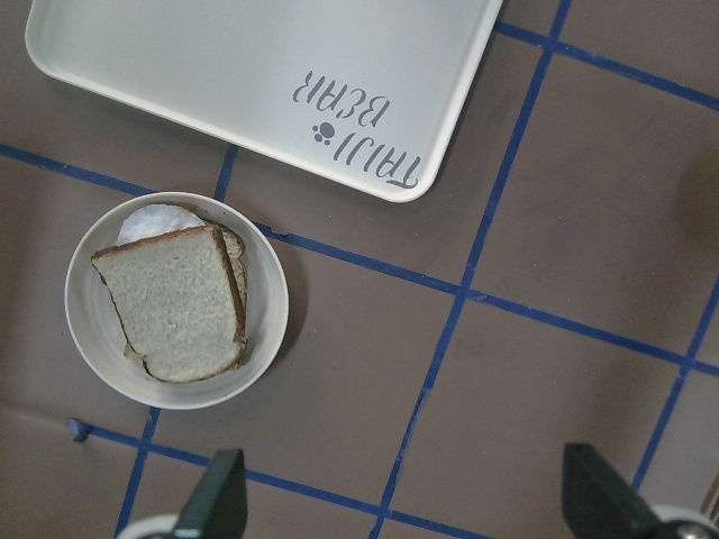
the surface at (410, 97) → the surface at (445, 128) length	1.7 inches
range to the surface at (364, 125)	18.6 inches
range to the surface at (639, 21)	18.5 inches
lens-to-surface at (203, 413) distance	20.0 inches
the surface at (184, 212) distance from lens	18.1 inches
